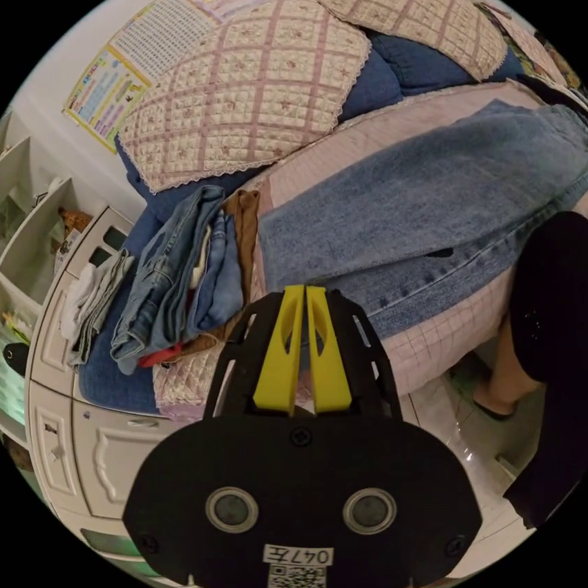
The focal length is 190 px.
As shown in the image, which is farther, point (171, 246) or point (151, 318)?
point (171, 246)

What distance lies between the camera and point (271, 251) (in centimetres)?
43.4

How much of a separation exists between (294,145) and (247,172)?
0.217 metres

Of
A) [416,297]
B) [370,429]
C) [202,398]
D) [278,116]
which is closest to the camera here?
[370,429]

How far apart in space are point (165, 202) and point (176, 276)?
2.114 feet

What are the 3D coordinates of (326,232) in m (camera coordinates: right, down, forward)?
(0.065, -0.124, 0.376)

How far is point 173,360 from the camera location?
446 millimetres

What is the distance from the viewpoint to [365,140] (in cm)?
46.5

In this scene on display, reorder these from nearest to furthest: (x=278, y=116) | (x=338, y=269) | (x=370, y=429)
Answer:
(x=370, y=429)
(x=338, y=269)
(x=278, y=116)

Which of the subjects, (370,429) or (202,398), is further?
(202,398)

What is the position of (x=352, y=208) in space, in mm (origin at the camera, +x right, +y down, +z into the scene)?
(121, -178, 370)

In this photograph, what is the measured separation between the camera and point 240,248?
1.699 feet

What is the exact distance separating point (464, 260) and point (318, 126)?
0.706 meters

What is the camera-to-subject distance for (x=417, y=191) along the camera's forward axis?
0.307 m

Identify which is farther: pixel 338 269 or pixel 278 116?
pixel 278 116

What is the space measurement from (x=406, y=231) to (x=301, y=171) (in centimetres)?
42.6

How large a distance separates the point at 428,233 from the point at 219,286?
0.413m

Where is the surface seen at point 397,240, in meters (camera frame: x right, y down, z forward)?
(0.175, -0.091, 0.294)

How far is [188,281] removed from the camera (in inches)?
15.07

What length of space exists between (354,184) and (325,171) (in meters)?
0.137

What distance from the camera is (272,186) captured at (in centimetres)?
59.6

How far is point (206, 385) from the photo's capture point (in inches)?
16.84

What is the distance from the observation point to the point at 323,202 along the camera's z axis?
0.419 meters
